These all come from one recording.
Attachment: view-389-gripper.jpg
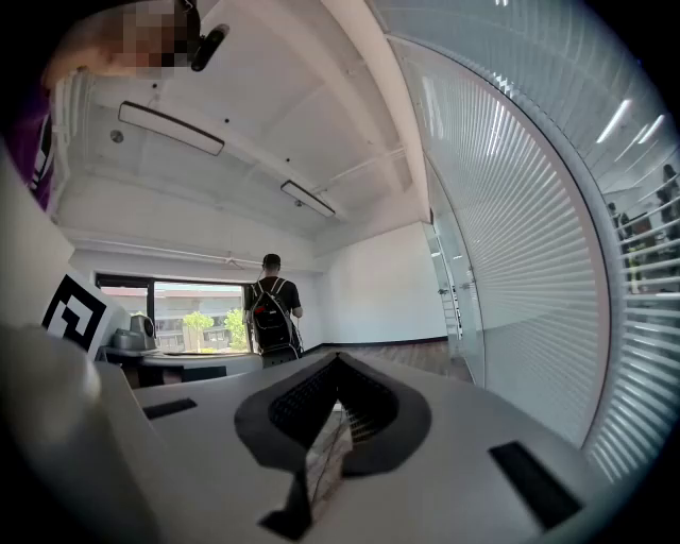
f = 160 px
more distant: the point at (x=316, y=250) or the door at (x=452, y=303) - The point at (x=316, y=250)
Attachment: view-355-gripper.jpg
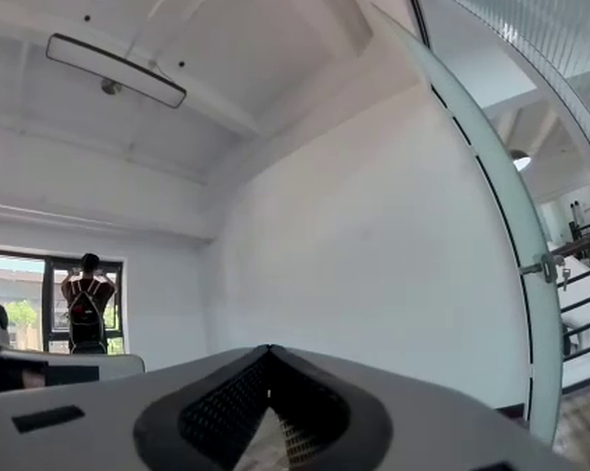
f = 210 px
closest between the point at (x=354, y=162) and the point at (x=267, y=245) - The point at (x=354, y=162)
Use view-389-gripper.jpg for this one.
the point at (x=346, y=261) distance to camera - 3.85 metres
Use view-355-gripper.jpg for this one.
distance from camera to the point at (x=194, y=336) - 2.35 metres
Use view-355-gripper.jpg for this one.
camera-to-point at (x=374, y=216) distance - 1.50 metres
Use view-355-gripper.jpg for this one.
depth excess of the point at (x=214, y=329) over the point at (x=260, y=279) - 0.33 metres
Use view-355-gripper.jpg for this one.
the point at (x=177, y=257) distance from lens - 2.51 metres
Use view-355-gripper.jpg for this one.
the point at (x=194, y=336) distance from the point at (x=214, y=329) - 0.30 metres
